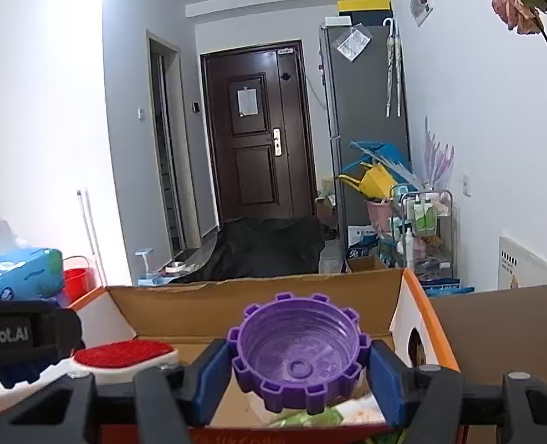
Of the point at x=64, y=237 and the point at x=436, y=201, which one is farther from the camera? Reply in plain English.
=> The point at x=64, y=237 is farther.
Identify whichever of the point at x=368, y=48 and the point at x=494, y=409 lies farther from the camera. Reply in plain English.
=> Probably the point at x=368, y=48.
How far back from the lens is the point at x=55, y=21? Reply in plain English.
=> About 8.0 feet from the camera.
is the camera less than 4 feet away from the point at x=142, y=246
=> no
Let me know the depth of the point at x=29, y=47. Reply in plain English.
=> Roughly 8.1 feet from the viewpoint.
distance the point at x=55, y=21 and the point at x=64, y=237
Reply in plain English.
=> roughly 5.2 feet
